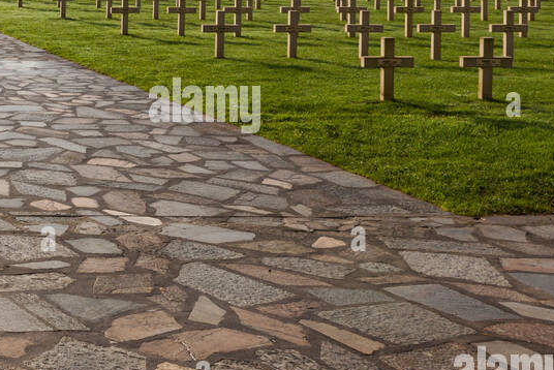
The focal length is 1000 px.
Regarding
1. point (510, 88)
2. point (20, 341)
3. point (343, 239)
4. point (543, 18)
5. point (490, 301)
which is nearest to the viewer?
point (20, 341)

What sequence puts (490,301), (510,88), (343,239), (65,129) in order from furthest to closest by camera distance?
(510,88) → (65,129) → (343,239) → (490,301)

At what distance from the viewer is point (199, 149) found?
8524 millimetres

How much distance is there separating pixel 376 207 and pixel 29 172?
8.56 ft

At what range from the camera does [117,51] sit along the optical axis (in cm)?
1612

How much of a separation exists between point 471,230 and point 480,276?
97 centimetres

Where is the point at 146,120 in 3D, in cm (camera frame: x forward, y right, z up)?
(981, -130, 64)

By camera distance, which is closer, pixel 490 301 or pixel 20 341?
pixel 20 341

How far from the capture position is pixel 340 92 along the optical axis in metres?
11.8

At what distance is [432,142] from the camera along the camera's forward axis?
885 cm

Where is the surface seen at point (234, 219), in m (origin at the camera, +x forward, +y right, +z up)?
(6.28, -0.27, -0.22)

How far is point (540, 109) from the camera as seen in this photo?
34.7 feet

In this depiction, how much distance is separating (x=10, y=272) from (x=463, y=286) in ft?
7.53

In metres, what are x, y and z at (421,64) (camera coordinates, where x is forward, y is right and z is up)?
(14.57, 2.08, 1.75)

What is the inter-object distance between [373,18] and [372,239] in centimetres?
1778

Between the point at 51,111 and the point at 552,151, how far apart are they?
4.99 metres

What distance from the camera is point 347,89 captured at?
12.0 metres

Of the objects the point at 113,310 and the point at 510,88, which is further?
the point at 510,88

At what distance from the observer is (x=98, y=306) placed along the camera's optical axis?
4.58m

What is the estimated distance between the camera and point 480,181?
743 centimetres

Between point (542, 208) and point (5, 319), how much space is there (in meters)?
3.90

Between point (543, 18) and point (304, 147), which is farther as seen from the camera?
point (543, 18)

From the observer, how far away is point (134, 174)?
7454 mm
